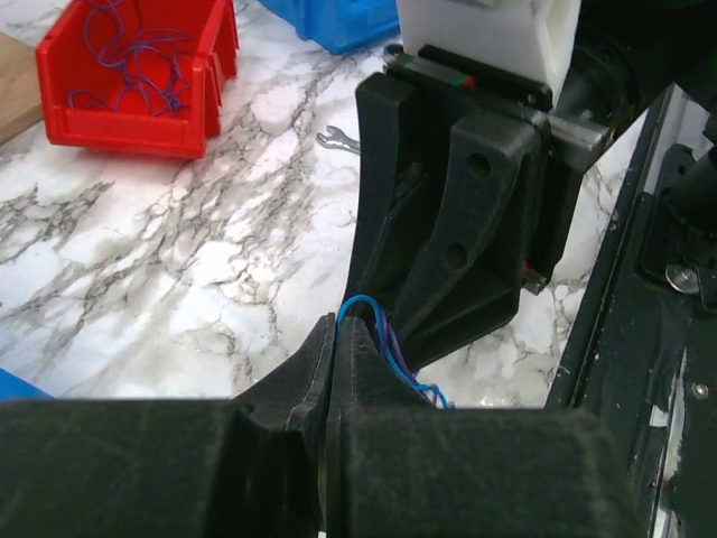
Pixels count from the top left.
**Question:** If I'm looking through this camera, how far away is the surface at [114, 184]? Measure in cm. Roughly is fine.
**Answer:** 36 centimetres.

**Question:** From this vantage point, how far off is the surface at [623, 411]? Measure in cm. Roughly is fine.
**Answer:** 30 centimetres.

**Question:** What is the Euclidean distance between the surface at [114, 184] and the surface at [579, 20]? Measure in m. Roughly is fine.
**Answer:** 0.35 metres.

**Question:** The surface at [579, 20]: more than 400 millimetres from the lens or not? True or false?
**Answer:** False.

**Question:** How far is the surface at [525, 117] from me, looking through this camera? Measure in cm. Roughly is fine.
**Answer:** 12 centimetres.

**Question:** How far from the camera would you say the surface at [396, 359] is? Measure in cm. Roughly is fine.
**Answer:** 17 centimetres.

